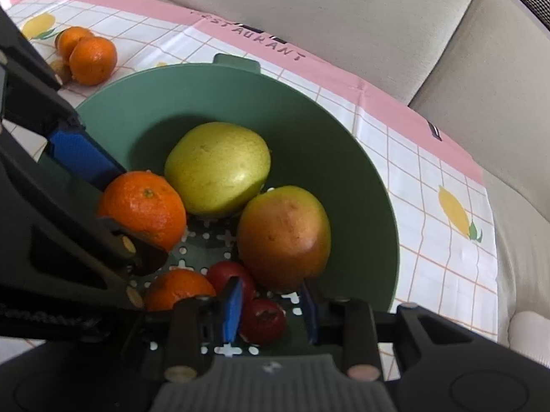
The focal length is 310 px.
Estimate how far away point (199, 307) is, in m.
0.097
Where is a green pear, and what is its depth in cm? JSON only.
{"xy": [217, 168], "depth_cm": 18.3}
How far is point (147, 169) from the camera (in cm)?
22.0
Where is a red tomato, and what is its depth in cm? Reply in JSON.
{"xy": [263, 318], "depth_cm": 17.2}
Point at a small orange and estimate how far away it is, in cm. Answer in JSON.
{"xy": [94, 54], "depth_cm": 22.1}
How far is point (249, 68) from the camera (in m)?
0.196
